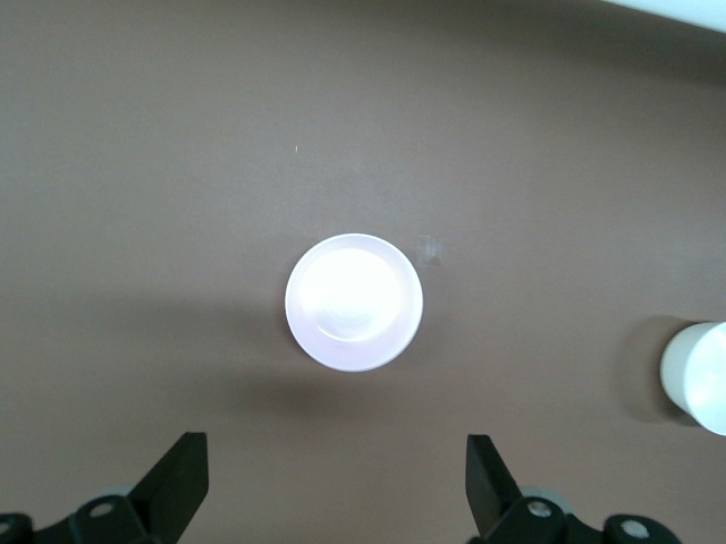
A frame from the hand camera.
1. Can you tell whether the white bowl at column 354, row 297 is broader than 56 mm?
Yep.
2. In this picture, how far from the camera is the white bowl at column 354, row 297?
424 mm from the camera.
